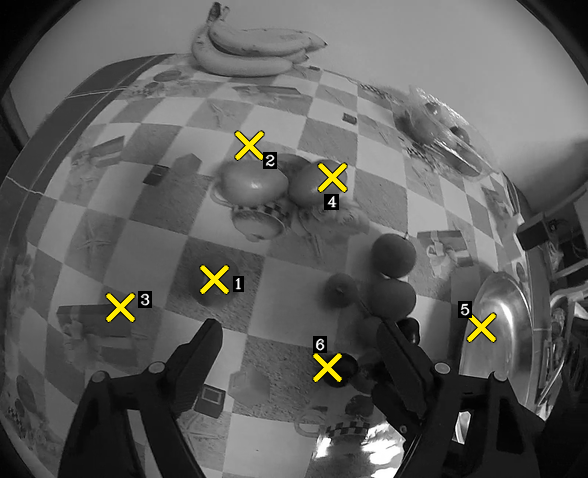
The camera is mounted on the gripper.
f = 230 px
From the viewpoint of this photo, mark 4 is 173 mm away.
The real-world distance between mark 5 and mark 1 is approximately 293 mm.
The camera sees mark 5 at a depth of 198 mm.
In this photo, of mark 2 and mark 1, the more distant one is mark 2.
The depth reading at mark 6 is 142 mm.
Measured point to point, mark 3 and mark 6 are 163 mm apart.
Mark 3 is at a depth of 133 mm.
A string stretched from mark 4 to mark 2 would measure 96 mm.
